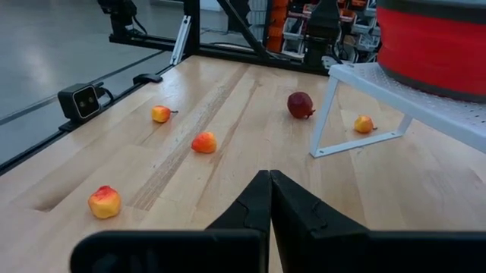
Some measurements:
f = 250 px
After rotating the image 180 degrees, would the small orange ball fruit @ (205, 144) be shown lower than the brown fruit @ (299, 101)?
no
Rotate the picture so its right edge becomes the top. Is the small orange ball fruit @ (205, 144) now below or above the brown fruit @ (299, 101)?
below
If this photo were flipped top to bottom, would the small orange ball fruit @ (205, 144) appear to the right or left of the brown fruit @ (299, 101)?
left
